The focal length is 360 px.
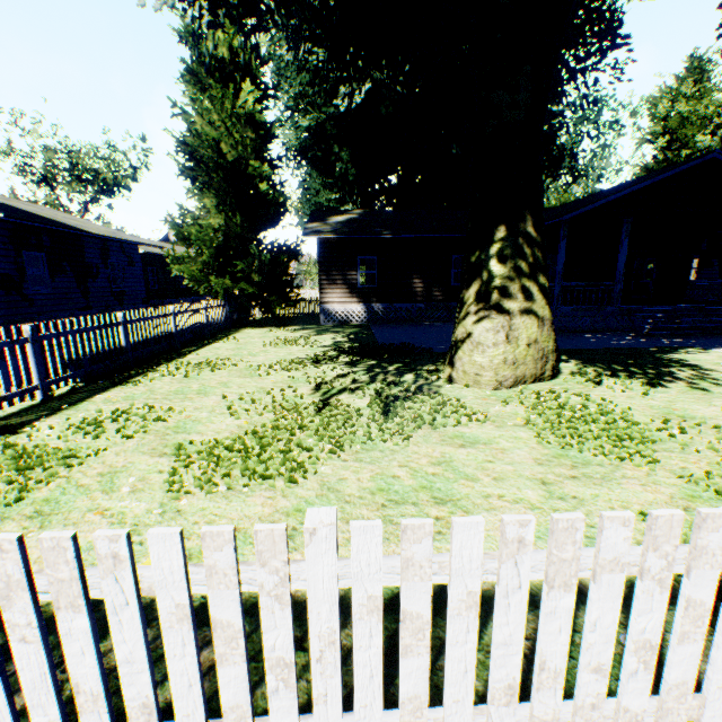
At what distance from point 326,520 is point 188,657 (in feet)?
2.65

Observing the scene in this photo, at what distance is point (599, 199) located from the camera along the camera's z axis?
1334cm

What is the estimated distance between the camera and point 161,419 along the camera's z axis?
19.4ft

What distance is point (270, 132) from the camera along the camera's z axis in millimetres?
17391

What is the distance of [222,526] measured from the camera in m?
1.36

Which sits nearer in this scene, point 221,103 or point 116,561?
point 116,561

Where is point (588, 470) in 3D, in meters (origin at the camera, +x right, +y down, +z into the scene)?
(2.65, 1.28, 4.21)

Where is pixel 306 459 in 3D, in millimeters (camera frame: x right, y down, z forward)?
(-681, 1229, 4496)

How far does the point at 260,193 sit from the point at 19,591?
1813 cm

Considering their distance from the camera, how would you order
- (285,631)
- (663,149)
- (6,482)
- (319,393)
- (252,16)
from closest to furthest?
(285,631), (6,482), (319,393), (252,16), (663,149)

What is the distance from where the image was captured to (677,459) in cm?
444

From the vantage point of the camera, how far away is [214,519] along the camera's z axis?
345 cm

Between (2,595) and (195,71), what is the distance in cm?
2021

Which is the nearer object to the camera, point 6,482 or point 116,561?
point 116,561

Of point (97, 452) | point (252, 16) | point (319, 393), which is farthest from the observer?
point (252, 16)

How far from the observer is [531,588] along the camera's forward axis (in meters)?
2.62

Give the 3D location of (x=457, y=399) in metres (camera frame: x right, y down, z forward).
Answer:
(1.79, 0.72, 6.71)

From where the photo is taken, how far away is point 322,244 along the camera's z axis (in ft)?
61.3

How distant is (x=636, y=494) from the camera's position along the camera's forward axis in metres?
3.74

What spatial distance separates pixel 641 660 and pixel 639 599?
0.32m

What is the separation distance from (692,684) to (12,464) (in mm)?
6528

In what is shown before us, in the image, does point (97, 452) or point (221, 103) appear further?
point (221, 103)

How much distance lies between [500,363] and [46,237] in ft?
59.7
